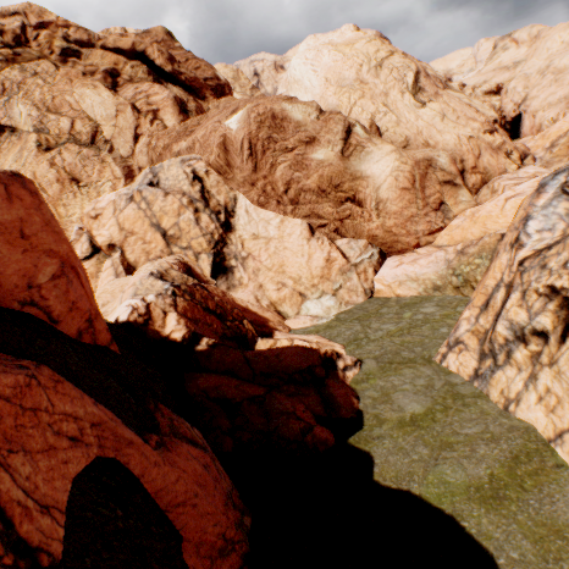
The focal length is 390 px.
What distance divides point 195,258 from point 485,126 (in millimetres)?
25887

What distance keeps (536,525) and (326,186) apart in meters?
21.1

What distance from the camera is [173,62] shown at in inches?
1623

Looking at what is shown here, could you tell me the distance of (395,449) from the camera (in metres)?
11.1

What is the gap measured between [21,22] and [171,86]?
1422 centimetres

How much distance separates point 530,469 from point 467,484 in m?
1.58

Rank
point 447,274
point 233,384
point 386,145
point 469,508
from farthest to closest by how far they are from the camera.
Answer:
point 386,145 → point 447,274 → point 233,384 → point 469,508

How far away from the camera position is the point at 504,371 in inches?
480

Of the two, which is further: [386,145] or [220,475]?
[386,145]

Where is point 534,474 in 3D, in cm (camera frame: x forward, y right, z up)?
(950, 579, -435)

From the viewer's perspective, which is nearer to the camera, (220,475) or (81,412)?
(81,412)

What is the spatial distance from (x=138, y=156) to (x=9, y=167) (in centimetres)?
982

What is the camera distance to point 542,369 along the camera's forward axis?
10711mm

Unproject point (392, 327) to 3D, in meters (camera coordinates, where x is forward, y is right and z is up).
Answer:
(19.41, 5.29, -2.05)

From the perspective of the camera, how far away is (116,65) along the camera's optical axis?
37.5 metres

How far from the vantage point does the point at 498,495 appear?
9135 mm

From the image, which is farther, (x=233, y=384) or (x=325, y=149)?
(x=325, y=149)

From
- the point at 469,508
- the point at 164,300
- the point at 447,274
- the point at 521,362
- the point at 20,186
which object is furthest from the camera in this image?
the point at 447,274

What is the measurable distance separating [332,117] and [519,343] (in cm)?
1977

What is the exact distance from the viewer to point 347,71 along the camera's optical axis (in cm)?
3171

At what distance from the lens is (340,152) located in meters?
25.7

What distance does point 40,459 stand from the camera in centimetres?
501

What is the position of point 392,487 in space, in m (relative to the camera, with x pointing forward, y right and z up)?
(9.84, 2.59, -4.83)
